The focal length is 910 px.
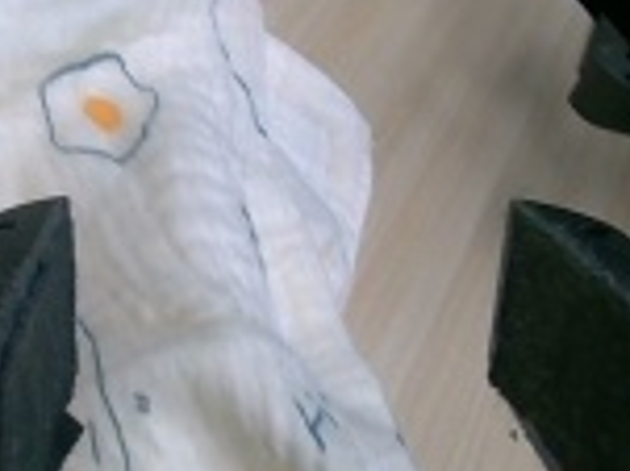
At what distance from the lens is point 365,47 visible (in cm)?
30.6

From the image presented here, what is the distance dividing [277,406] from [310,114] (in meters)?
0.122

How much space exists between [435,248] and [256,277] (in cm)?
12.5

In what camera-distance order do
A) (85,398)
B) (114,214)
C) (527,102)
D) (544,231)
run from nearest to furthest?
(544,231) < (85,398) < (114,214) < (527,102)

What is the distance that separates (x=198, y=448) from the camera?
0.157m

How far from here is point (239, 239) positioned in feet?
0.595

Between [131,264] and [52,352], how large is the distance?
0.079 metres

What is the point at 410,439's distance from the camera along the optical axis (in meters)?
0.256

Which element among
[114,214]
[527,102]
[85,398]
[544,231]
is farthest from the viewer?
[527,102]

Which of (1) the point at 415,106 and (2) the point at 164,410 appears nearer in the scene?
(2) the point at 164,410

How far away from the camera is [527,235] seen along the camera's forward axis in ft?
0.326

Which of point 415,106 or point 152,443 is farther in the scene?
point 415,106

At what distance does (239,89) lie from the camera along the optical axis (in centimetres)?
22.4

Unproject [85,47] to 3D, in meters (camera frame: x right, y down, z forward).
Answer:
(-0.051, -0.041, 0.194)

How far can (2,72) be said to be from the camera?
17.6 centimetres

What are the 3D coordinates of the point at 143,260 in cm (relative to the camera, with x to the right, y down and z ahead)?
(-3.2, 0.5, 16.9)

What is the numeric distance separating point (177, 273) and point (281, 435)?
1.37 inches

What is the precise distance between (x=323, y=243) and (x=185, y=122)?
0.053 metres

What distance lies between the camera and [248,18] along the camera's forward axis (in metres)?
0.236

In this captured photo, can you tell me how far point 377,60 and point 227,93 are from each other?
0.337ft

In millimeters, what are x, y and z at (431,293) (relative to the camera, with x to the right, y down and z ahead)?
(35, 18, 283)

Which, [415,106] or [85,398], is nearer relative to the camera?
[85,398]

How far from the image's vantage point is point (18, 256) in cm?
8.7
